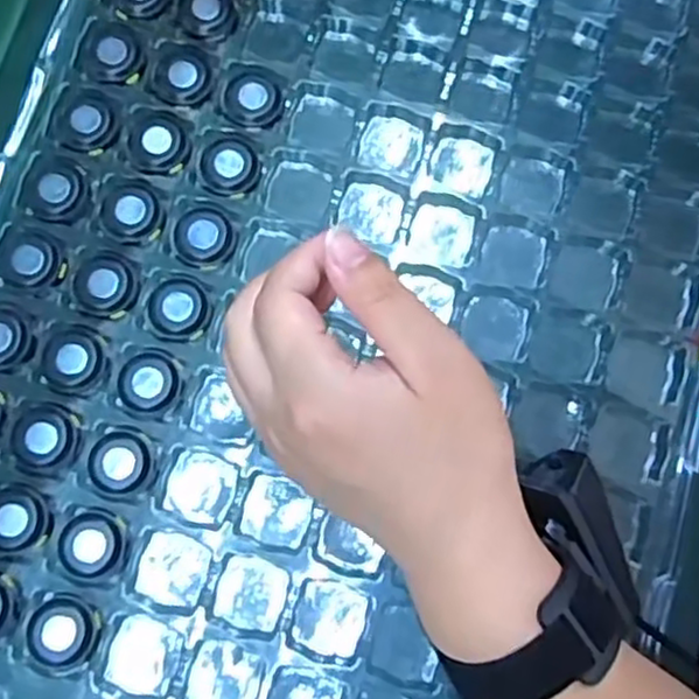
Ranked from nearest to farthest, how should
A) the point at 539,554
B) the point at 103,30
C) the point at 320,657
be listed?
the point at 539,554, the point at 320,657, the point at 103,30

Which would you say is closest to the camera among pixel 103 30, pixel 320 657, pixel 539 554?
pixel 539 554

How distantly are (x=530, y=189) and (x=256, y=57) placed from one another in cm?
15.3

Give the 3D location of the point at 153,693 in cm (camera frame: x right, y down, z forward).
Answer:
(-8.4, 14.8, 35.7)

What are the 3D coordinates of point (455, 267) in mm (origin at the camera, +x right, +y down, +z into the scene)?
(52, -40, 393)

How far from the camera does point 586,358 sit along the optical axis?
0.394 metres

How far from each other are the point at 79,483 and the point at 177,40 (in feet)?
0.726

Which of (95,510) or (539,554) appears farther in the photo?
(95,510)

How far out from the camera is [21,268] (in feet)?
1.249

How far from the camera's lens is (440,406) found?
25.8cm

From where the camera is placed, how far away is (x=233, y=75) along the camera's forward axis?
0.399m

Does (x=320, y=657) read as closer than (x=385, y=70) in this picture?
Yes

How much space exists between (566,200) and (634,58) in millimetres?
93

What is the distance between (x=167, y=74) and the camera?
401 mm

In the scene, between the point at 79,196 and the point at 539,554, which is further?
the point at 79,196

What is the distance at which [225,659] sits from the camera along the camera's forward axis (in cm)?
36.4

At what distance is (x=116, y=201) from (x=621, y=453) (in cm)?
26.7

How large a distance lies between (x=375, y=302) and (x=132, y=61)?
0.734 feet

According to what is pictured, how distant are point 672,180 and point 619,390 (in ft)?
0.362

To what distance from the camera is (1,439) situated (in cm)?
36.9

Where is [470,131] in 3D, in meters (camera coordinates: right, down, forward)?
(0.061, -0.109, 0.400)

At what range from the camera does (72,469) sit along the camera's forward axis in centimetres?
36.7

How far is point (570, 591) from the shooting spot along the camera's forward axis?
0.933ft
